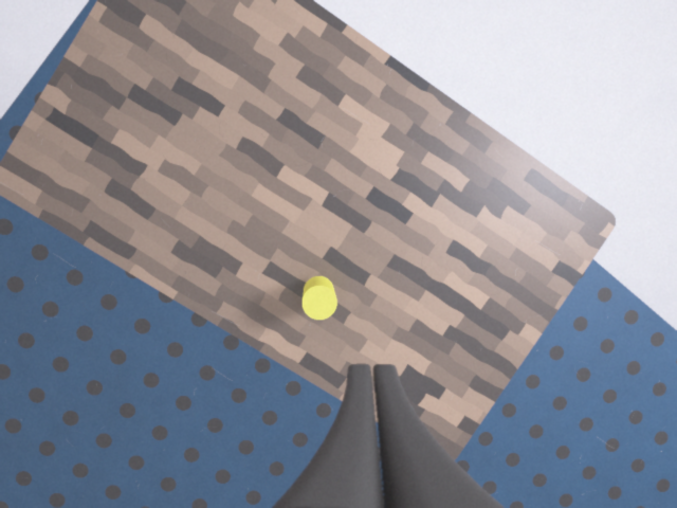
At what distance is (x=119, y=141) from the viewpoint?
44.0cm

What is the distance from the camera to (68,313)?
0.454m

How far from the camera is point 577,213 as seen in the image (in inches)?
18.77

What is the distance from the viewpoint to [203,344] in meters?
0.466

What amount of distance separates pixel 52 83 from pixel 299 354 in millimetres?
377

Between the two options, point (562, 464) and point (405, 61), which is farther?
point (405, 61)

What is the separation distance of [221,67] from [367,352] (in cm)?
34.1

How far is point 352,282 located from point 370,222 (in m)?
0.068

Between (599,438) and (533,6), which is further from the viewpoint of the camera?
(533,6)

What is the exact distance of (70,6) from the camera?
1218 mm

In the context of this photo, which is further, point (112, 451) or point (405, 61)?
point (405, 61)

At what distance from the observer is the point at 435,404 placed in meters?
0.488

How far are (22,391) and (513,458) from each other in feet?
1.815

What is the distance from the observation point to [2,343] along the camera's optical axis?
17.82 inches

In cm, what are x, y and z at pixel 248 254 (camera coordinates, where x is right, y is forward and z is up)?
(-9.7, 45.9, -0.1)

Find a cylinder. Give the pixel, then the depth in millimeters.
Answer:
(318,297), 405 millimeters

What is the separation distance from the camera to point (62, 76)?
431mm

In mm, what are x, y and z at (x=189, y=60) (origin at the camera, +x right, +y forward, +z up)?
(-152, 437, 197)
